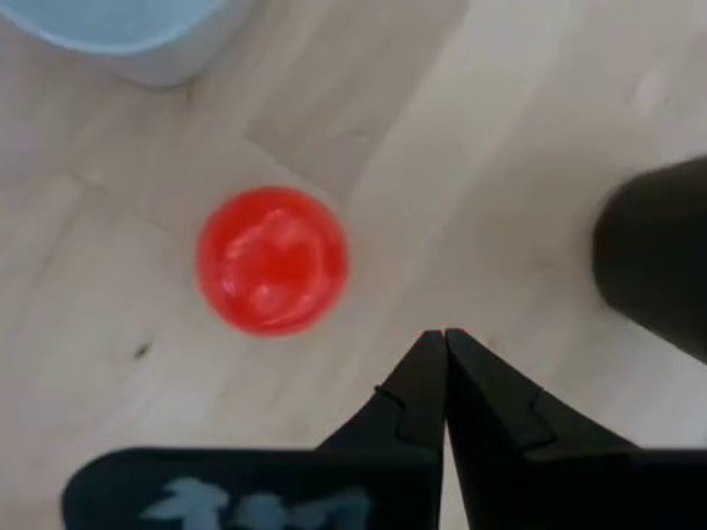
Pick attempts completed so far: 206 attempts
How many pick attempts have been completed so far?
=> So far, 206 attempts have been completed.
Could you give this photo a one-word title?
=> Tabletop
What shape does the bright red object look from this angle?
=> Round, like a circle
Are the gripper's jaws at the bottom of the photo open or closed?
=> The gripper's jaws are closed, with their tips together.
How far forward until the jaws are level with the spot @ x=273, y=258 in cm?
=> Close to 5.1 centimeters.
alignment move for the spot @ x=273, y=258 in cm?
=> Slide 5.0 centimeters to the left and 0.4 centimeters up.
